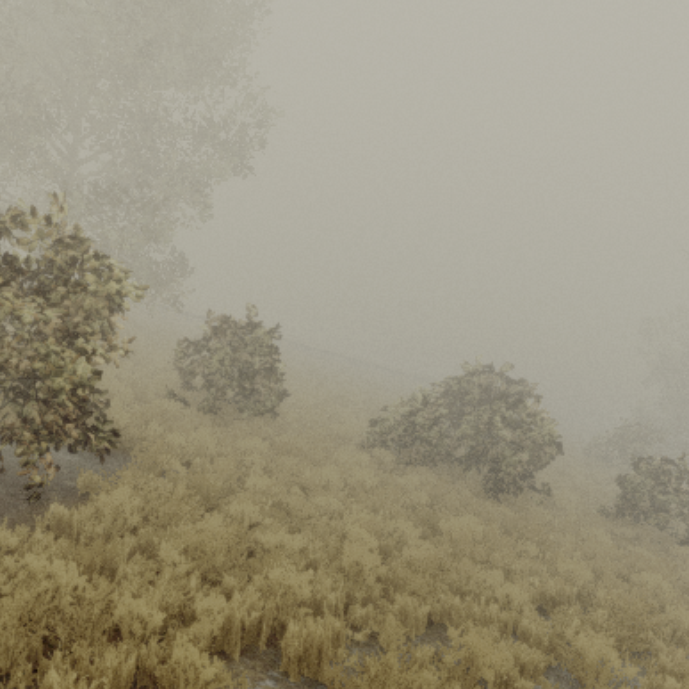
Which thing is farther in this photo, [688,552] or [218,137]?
[218,137]

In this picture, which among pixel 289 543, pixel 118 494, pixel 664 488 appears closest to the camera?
pixel 118 494

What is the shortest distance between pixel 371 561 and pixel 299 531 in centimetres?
208

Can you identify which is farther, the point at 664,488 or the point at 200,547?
the point at 664,488

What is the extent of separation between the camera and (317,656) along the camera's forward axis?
519cm

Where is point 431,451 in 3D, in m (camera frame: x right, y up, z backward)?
(2.24, -2.91, -15.58)

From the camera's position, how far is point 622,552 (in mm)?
12358

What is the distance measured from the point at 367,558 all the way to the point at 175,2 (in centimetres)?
1853

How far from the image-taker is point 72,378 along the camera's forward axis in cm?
682

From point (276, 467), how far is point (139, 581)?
18.0 feet

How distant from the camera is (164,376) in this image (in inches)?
635

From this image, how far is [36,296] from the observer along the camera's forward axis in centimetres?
687

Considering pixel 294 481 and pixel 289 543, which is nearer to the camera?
pixel 289 543

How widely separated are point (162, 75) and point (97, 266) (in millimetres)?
15226

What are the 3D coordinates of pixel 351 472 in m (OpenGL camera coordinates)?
(0.08, -2.77, -12.23)

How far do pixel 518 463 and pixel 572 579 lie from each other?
179 inches

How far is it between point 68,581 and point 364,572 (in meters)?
3.76

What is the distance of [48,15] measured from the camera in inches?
875

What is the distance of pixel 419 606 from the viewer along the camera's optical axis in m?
7.45

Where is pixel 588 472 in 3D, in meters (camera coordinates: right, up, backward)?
(10.55, -5.73, -26.34)

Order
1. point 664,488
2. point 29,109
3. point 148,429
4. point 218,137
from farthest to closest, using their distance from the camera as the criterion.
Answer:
point 218,137 → point 29,109 → point 664,488 → point 148,429

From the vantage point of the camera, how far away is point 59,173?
73.4ft

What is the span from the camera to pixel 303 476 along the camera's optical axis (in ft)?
35.9
